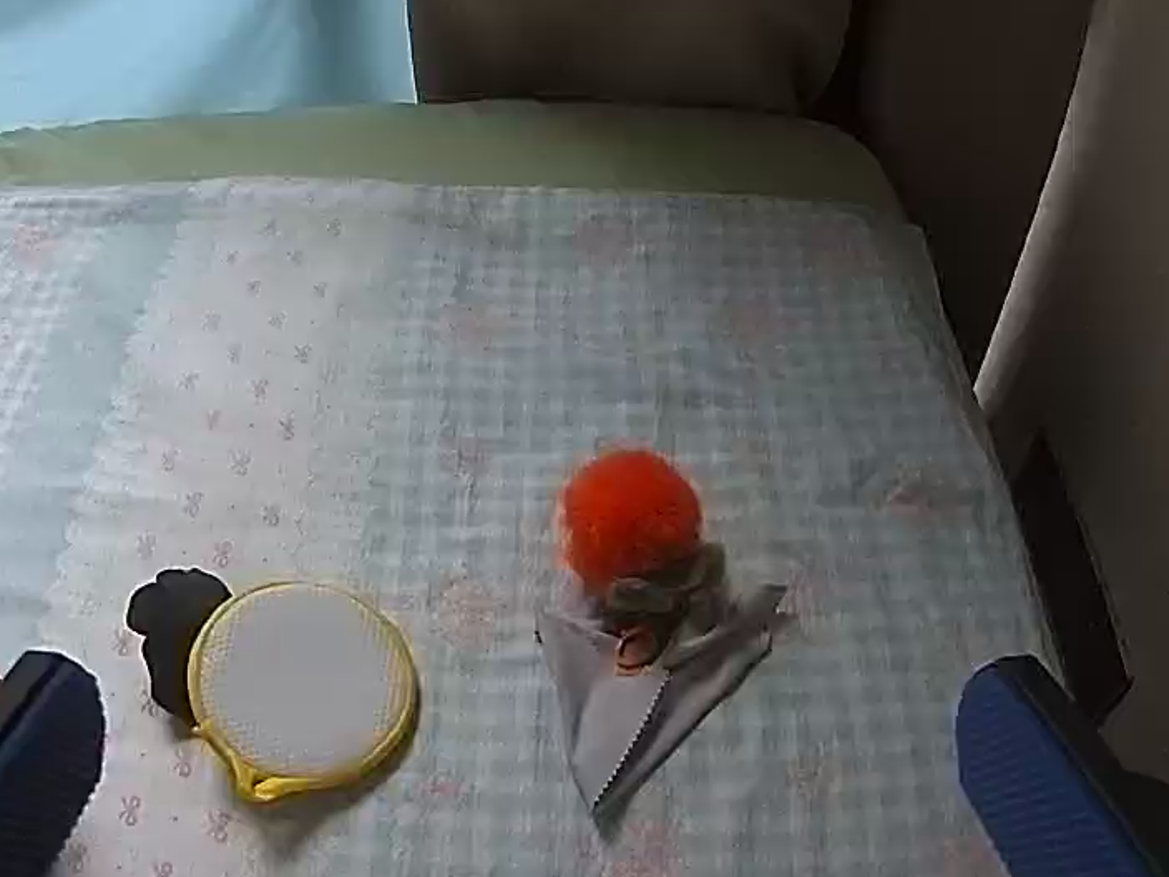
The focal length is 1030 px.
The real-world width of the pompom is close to 3 in.
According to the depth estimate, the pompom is 19 in from the camera.
